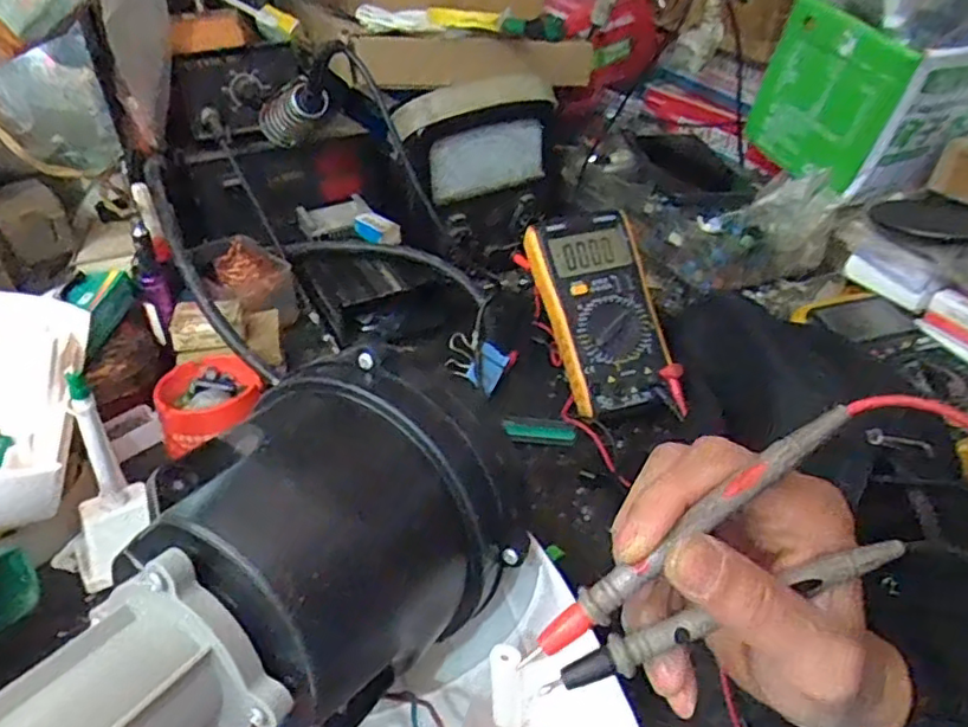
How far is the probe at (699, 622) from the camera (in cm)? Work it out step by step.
Opposite edges: (549, 683), (907, 548)
Actual size ~ 13.2 cm
Apparent size = sqrt((907 - 549)**2 + (683 - 548)**2) = 383 px
Focal length ~ 710 px
Depth = focal length * actual size / apparent size = 710 * 13.2 / 383 = 24.5 cm
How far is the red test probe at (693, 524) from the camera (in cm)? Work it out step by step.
Opposite edges: (522, 665), (840, 406)
Actual size ~ 13.7 cm
Apparent size = sqrt((840 - 522)**2 + (665 - 406)**2) = 410 px
Depth = focal length * actual size / apparent size = 710 * 13.7 / 410 = 23.7 cm
